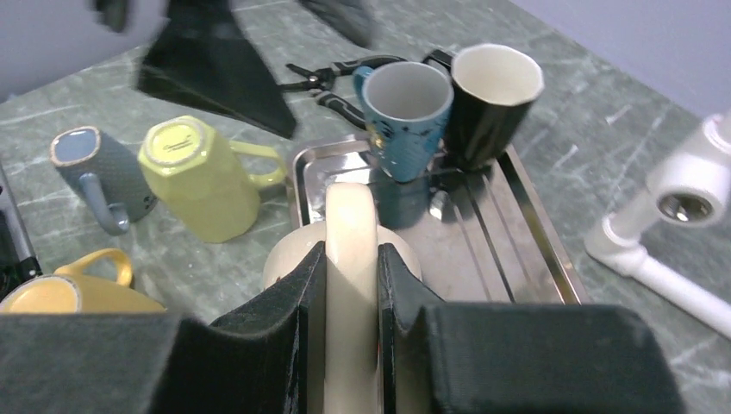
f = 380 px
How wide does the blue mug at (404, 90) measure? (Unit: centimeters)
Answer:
7.8
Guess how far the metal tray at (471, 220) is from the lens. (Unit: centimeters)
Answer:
39.3
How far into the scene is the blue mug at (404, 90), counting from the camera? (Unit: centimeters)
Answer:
37.3
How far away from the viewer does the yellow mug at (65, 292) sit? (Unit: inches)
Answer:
9.9
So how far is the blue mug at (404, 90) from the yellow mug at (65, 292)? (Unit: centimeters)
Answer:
32.0
